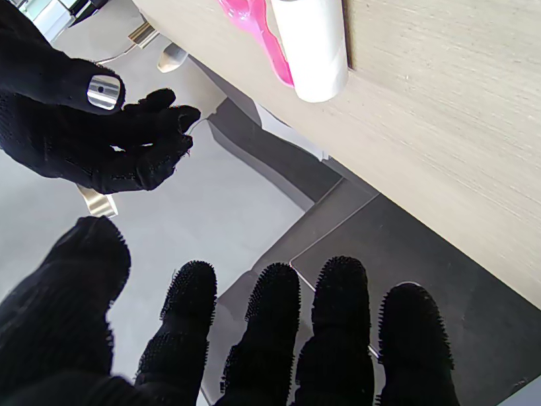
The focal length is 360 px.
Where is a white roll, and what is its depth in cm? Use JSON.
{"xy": [307, 14], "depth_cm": 23.0}
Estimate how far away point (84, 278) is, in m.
0.08
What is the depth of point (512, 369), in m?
0.40
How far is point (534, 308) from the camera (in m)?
0.41
